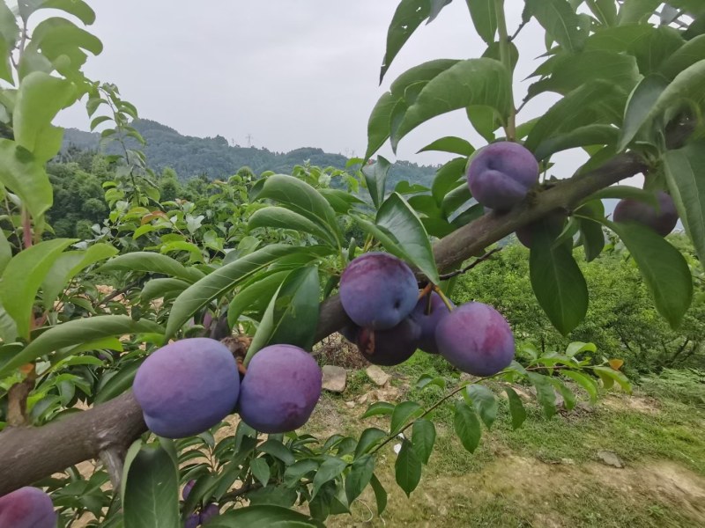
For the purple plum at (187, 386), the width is 5.2 centimeters.
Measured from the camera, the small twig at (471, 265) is 31.4 centimeters away.
